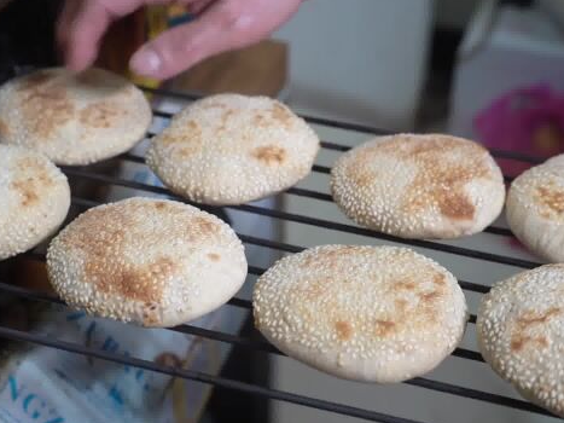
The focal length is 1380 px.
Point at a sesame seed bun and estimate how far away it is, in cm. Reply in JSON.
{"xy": [361, 311], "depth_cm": 62.7}
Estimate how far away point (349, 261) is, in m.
0.656
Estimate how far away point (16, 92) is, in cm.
74.8
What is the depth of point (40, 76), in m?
0.763
